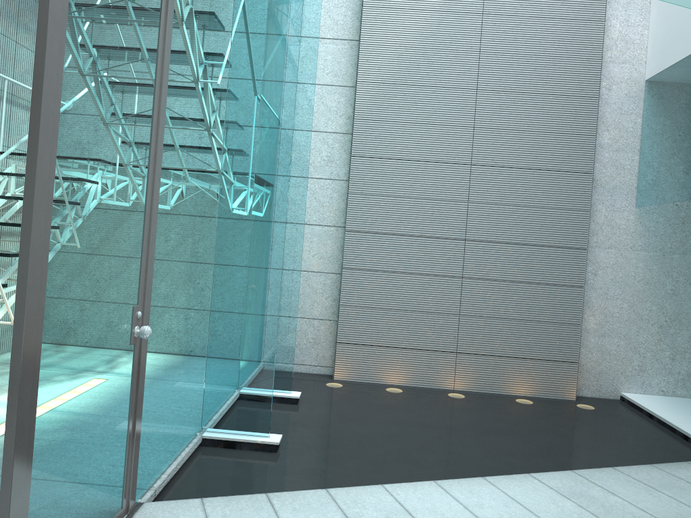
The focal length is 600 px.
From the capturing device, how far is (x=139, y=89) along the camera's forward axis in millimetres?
2085

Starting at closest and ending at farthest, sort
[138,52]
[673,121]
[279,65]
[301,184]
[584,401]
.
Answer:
[138,52] → [279,65] → [301,184] → [673,121] → [584,401]

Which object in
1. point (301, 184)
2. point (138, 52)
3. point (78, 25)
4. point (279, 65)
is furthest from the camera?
point (301, 184)

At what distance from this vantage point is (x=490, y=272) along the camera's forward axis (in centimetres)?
492

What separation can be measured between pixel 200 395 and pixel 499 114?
325cm

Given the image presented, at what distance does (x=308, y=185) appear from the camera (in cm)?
515

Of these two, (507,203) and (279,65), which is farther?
(507,203)

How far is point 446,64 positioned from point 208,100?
2611mm

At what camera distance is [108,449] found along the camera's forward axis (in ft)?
6.75

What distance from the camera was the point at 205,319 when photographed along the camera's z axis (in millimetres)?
3192

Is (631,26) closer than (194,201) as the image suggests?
No

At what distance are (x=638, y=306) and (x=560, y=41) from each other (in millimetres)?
2310

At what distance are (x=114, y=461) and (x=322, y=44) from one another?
3.96m

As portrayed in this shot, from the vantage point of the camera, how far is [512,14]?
16.1 feet

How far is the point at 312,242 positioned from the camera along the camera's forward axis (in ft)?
16.9

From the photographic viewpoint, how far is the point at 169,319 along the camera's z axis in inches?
102

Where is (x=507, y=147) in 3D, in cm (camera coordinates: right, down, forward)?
(133, -75, 492)

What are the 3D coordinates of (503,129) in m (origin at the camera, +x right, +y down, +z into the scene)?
(1.30, -0.90, 4.93)

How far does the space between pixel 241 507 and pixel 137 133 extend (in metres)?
1.52

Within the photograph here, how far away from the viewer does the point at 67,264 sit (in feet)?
5.51

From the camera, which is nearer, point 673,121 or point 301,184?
point 301,184

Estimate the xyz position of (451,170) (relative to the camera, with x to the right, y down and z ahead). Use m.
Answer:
(0.87, -0.56, 4.94)

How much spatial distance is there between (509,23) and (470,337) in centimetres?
260
